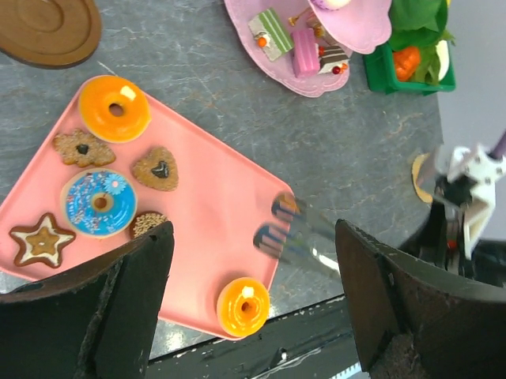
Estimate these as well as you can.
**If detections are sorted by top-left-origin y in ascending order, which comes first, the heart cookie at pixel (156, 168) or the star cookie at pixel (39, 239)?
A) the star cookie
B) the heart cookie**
B) the heart cookie

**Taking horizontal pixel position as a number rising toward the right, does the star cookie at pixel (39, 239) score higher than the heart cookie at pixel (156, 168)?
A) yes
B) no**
B) no

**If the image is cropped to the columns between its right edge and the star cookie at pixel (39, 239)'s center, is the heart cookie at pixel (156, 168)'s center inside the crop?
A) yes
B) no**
A) yes

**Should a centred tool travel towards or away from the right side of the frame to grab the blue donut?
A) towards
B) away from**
B) away from

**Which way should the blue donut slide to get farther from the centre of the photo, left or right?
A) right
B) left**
B) left

